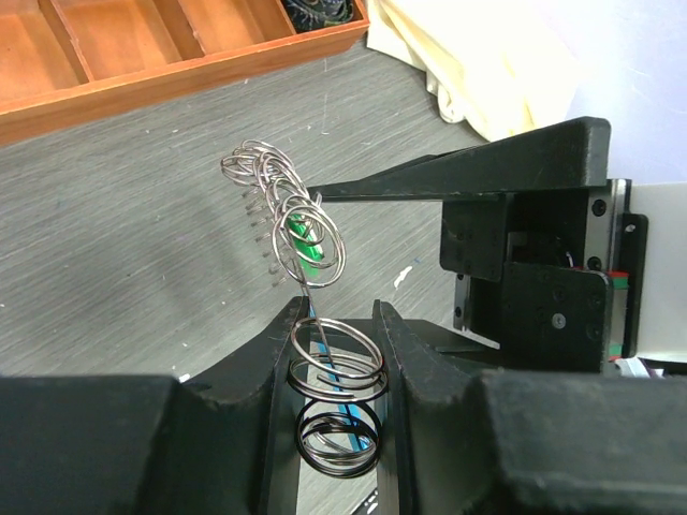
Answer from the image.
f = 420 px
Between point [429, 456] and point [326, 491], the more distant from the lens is point [326, 491].
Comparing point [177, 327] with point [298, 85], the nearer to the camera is point [177, 327].
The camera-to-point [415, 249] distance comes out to forty-six centimetres.
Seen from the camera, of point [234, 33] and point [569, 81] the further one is point [569, 81].
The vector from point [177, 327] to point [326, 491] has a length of twenty centimetres.
